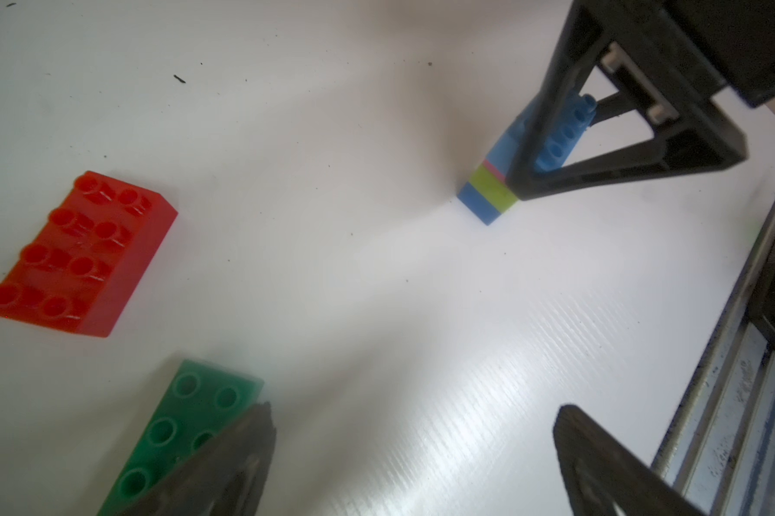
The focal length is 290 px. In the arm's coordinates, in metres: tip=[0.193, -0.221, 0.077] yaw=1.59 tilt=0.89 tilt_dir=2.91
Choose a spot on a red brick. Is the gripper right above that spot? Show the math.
Red brick: at (85, 252)
Going straight down, the gripper lands at: (378, 405)
Offset right in the picture: about -0.132 m
Offset up in the picture: about 0.060 m
Picture right, in the arm's axes = (cos(yaw), sin(yaw)) = (cos(1.59), sin(1.59)) = (-0.019, 1.000)
Picture up, in the arm's axes = (-sin(yaw), cos(yaw)) = (-1.000, -0.019)
Move = offset right * picture right + offset up * picture up = -0.132 * (-0.019, 1.000) + 0.060 * (-1.000, -0.019) = (-0.057, -0.133) m
New position = tip + move = (0.193, -0.221) + (-0.057, -0.133) = (0.136, -0.354) m
Length of the move = sqrt((-0.057)^2 + (-0.133)^2) = 0.145 m
Lined up (within 0.02 m)? 0.145 >= 0.02, so no
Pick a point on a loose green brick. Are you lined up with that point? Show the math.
Loose green brick: at (180, 428)
Going straight down, the gripper lands at: (378, 405)
Offset right in the picture: about -0.081 m
Offset up in the picture: about -0.004 m
Picture right, in the arm's axes = (cos(yaw), sin(yaw)) = (cos(1.59), sin(1.59)) = (-0.019, 1.000)
Picture up, in the arm's axes = (-sin(yaw), cos(yaw)) = (-1.000, -0.019)
Move = offset right * picture right + offset up * picture up = -0.081 * (-0.019, 1.000) + (-0.004) * (-1.000, -0.019) = (0.006, -0.081) m
New position = tip + move = (0.193, -0.221) + (0.006, -0.081) = (0.199, -0.302) m
Length of the move = sqrt(0.006^2 + (-0.081)^2) = 0.081 m
Lined up (within 0.02 m)? 0.081 >= 0.02, so no
